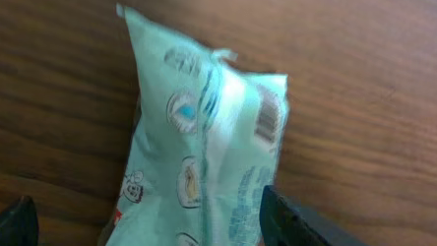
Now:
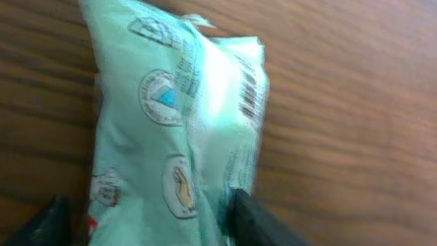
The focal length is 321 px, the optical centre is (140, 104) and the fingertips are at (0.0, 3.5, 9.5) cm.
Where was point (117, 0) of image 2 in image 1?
[158, 34]
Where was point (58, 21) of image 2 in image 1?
[118, 45]
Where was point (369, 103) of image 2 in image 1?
[394, 116]
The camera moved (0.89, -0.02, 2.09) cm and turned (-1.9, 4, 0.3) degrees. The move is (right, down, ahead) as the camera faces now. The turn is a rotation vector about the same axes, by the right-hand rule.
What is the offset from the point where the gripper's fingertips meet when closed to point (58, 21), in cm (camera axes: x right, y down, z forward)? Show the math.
Match in image 1: (118, 45)
Lens distortion: small
Corrected for the turn = (118, 45) rotated by (1.9, -4, -0.3) degrees = (95, 34)
Shift in x = 95 - 58 = 37 px
Pixels from centre = 95 - 140 = -45 px
Depth = (focal length * move right - pixels from centre * move ahead) / shift = (321 * 0.89 - (-45) * 2.09) / 37 = (285.69 - (-94.05)) / 37 = 379.74 / 37 = 10.3 cm
Right of the camera = (x - centre x) * depth / focal length = (58 - 140) * 10.3 / 321 = -2.6 cm
Down from the camera = (y - centre y) * depth / focal length = (21 - 104) * 10.3 / 321 = -2.7 cm
From the fingertips = (right, down, depth) - fingertips = (-2.6, -2.7, 10.3) - (0.0, 3.5, 9.5) = (-2.6, -6.2, 0.8) cm
Between the fingers? no
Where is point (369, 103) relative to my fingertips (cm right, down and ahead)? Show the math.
Match in image 1: (394, 116)
Lens distortion: small, but the point shifts too little to triangulate reliably
Depth by eye ~ 17.4 cm
Right of the camera ~ 12.6 cm
Down from the camera ~ 0.0 cm
From the fingertips = (right, down, depth) - fingertips = (12.6, 0.0, 17.4) - (0.0, 3.5, 9.5) = (12.6, -3.5, 7.9) cm
Between the fingers? no
